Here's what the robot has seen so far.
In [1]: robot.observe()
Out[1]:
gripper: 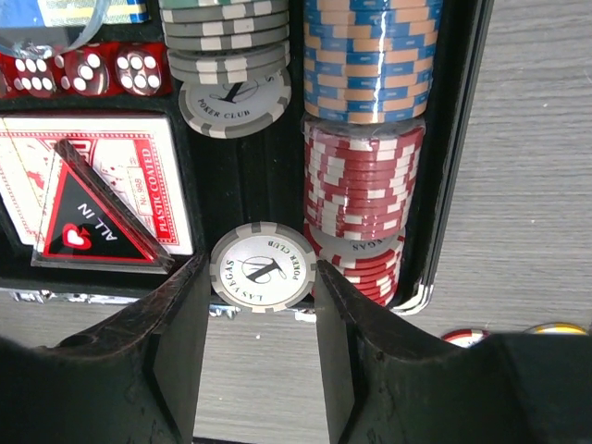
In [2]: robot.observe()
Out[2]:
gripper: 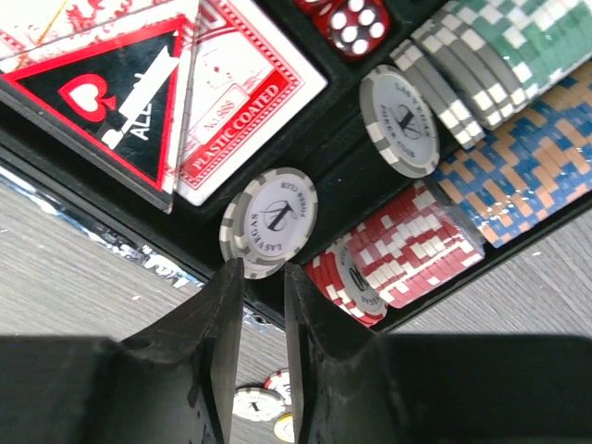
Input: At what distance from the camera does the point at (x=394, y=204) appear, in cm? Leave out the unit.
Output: 15.4
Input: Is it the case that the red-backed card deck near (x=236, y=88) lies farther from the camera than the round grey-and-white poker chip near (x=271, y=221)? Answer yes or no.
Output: No.
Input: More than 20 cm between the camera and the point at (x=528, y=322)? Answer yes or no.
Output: Yes.
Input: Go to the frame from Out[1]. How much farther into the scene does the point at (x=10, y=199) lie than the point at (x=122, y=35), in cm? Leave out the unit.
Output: 4.1
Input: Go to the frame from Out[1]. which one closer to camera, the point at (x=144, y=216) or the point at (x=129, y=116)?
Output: point at (x=129, y=116)
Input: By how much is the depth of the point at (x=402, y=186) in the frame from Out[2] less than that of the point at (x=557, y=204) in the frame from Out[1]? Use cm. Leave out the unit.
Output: 2.7
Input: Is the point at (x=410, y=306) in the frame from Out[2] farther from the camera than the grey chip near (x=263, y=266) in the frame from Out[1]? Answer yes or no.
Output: Yes.
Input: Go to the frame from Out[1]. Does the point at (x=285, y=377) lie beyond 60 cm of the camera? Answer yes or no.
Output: No.
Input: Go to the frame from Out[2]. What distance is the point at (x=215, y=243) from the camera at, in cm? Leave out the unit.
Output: 15.4
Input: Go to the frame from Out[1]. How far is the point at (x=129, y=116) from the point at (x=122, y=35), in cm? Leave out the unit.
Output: 2.9
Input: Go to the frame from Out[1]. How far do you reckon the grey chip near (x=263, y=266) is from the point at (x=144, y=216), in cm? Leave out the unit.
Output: 6.4
